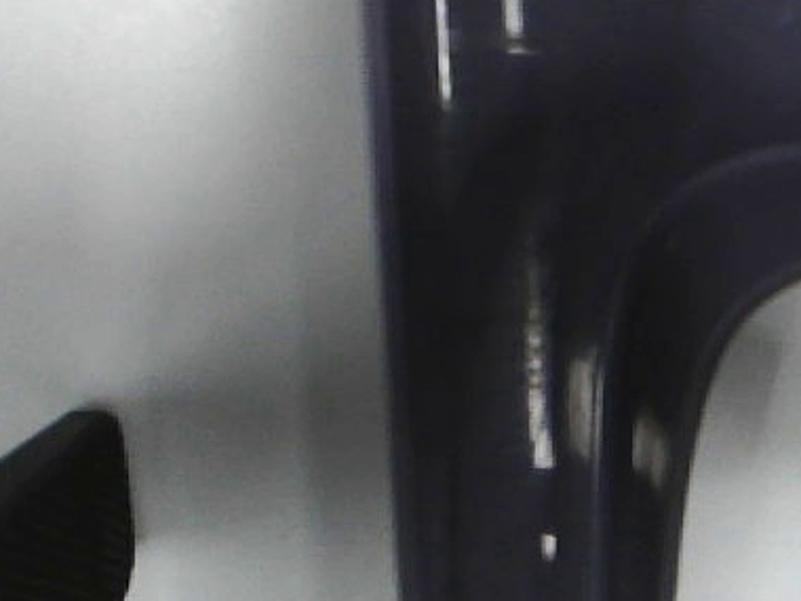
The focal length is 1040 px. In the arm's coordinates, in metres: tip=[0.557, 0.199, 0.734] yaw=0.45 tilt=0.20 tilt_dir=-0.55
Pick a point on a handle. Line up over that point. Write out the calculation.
Handle: at (498, 380)
Where the gripper would land: (468, 446)
Gap right in the picture ~ 0.003 m
Gap up in the picture ~ 0.009 m
Picture right, in the arm's axes = (cos(yaw), sin(yaw)) = (cos(0.45), sin(0.45)) = (0.900, 0.435)
Picture up, in the arm's axes = (-sin(yaw), cos(yaw)) = (-0.435, 0.900)
Move = gap right * picture right + gap up * picture up = 0.003 * (0.900, 0.435) + 0.009 * (-0.435, 0.900) = (-0.001, 0.009) m
Target = tip + move = (0.557, 0.199) + (-0.001, 0.009) = (0.556, 0.208) m
Distance to move = sqrt((-0.001)**2 + 0.009**2) = 0.009 m
Lined up before moving (within 0.02 m)? 0.009 < 0.02, so yes
